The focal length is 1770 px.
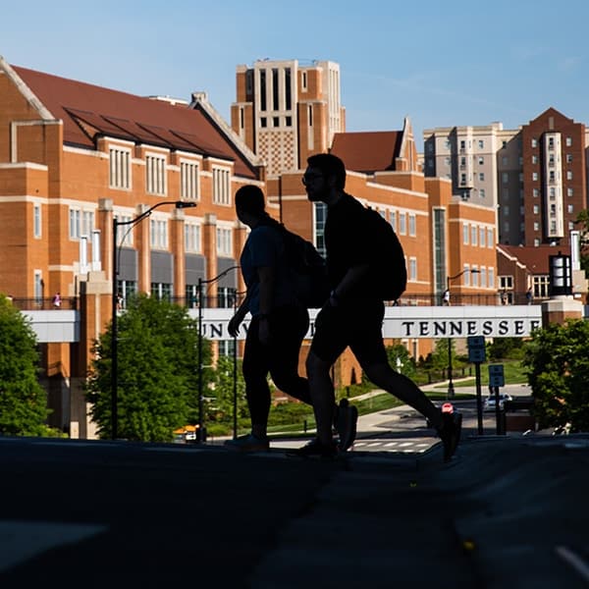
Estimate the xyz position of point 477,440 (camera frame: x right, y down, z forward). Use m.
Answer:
(1.64, 1.30, 15.85)

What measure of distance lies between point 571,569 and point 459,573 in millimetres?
456

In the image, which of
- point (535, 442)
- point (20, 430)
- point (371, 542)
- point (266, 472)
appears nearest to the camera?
point (371, 542)

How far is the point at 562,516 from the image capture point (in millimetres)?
6684

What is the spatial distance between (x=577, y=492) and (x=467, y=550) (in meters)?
1.19

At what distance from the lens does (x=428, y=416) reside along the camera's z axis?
1157 centimetres

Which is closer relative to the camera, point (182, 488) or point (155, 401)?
point (182, 488)

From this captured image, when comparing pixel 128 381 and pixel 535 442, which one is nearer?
pixel 535 442

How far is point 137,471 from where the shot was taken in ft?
31.1

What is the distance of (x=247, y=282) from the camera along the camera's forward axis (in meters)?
13.8

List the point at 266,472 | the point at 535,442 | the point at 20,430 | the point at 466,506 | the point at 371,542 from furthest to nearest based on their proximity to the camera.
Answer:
the point at 20,430 > the point at 535,442 > the point at 266,472 > the point at 466,506 > the point at 371,542

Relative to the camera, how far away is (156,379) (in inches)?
3135

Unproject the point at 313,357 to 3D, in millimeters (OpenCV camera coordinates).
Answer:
(128, 424, 11875)

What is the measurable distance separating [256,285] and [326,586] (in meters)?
8.27

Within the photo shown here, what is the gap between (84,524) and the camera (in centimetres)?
659

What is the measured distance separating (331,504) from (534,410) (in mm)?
70752

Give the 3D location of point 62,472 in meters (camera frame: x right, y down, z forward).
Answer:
(-1.20, 0.92, 9.14)

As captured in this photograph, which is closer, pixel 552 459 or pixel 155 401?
pixel 552 459

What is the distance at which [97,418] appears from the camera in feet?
262

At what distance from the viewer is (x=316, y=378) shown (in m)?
12.0

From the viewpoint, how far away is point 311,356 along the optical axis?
1193 cm

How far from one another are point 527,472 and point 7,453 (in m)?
3.91

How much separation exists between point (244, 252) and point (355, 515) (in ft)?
20.4
